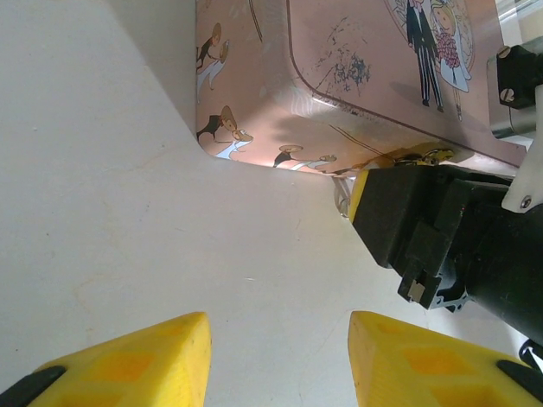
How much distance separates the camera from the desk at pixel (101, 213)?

154 mm

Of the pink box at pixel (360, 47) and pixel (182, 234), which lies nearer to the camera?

the pink box at pixel (360, 47)

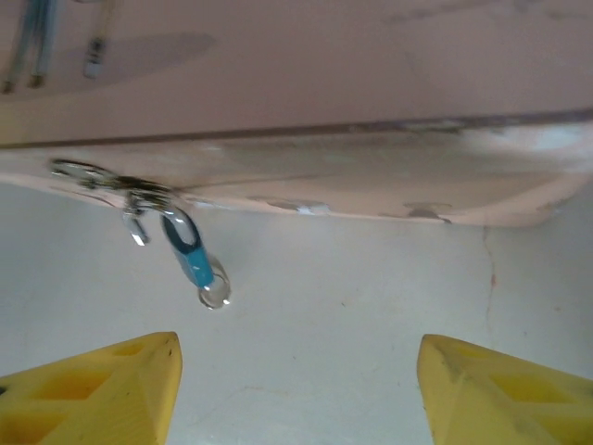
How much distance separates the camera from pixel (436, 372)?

82 mm

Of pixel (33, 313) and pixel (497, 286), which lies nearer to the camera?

pixel (497, 286)

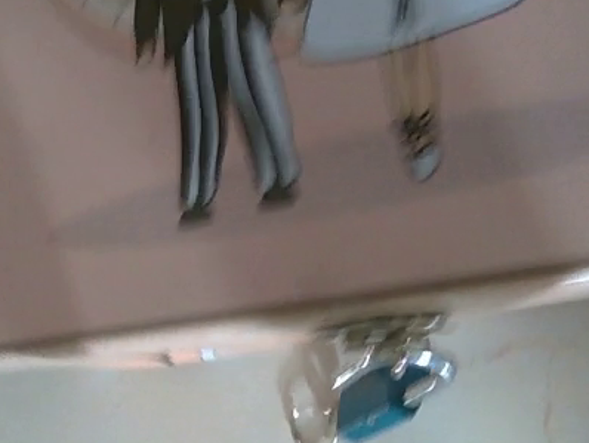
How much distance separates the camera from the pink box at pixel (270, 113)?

103 mm

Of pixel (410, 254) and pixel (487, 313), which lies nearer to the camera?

pixel (410, 254)

